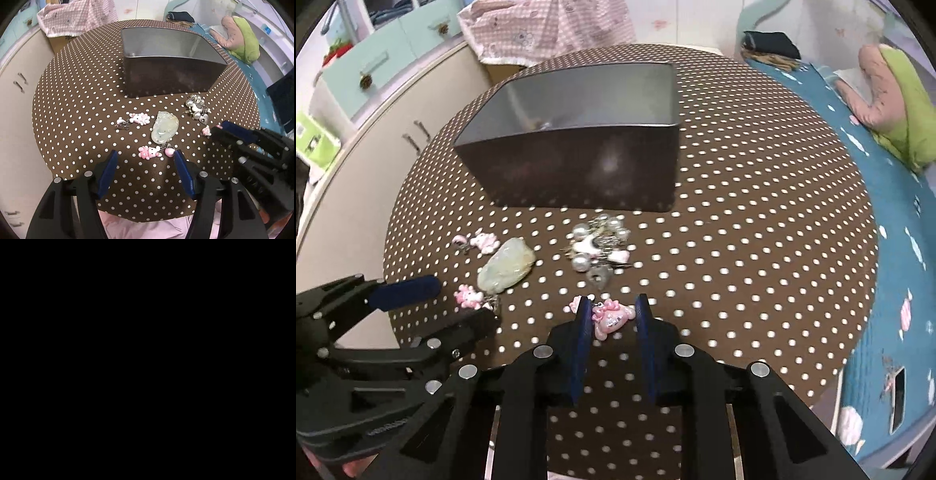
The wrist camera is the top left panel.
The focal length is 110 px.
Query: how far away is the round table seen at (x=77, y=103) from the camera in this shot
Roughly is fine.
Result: The camera is separated from the round table seen at (x=77, y=103) by 15 centimeters.
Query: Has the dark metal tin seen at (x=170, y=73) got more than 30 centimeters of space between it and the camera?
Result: No.
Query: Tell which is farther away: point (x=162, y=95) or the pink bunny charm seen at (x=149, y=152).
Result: In terms of distance to the camera, between point (x=162, y=95) and the pink bunny charm seen at (x=149, y=152) the larger belongs to point (x=162, y=95).
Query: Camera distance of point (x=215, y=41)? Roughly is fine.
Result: From the viewpoint of this photo, point (x=215, y=41) is 95 centimeters away.
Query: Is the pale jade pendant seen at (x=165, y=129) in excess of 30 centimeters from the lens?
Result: No.
